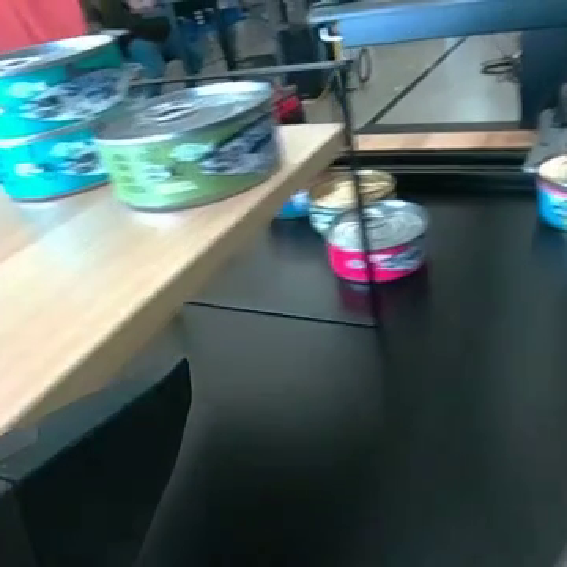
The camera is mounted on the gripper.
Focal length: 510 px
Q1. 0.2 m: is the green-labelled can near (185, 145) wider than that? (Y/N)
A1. N.

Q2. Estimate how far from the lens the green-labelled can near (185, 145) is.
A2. About 0.212 m.

